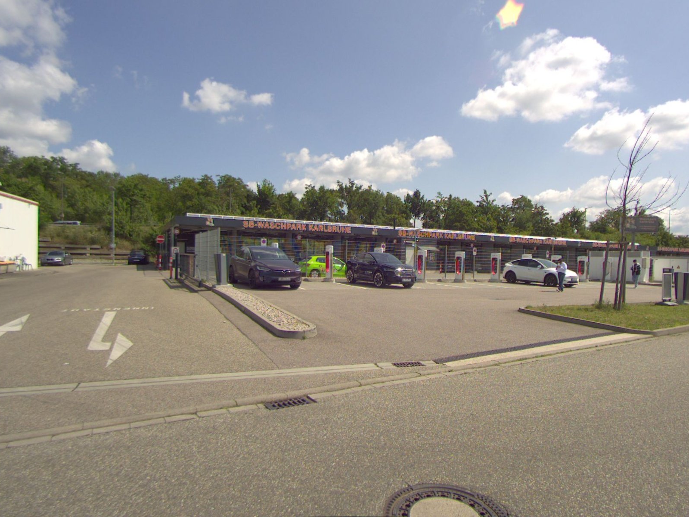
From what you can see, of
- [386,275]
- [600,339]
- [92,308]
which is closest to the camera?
[600,339]

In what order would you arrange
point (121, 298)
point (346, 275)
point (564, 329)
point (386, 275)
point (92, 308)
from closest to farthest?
point (564, 329) < point (92, 308) < point (121, 298) < point (386, 275) < point (346, 275)

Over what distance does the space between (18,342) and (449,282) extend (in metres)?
18.8

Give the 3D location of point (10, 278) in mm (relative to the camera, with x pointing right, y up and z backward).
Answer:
(-14784, -837, -19207)

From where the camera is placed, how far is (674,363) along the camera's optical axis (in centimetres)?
646

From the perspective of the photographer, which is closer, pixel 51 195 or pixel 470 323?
pixel 470 323

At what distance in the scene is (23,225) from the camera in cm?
2785

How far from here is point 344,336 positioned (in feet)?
26.2

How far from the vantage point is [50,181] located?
3154 inches

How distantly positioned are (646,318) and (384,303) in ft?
22.4

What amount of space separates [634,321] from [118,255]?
52067 mm

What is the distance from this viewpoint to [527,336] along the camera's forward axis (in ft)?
28.0

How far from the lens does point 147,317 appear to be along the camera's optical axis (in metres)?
9.41

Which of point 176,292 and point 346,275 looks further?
point 346,275

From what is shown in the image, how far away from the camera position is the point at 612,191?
12530 mm

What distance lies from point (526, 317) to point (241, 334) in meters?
7.48

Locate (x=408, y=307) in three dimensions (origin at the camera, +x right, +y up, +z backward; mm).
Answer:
(1814, -1335, -11852)

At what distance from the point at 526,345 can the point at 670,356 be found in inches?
88.3

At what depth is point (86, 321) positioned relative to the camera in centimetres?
864

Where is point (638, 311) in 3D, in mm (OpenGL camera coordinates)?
(8266, -1432, -11677)

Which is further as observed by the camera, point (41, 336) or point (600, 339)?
point (600, 339)

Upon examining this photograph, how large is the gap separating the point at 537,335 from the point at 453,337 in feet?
6.30

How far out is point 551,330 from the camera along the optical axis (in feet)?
30.7
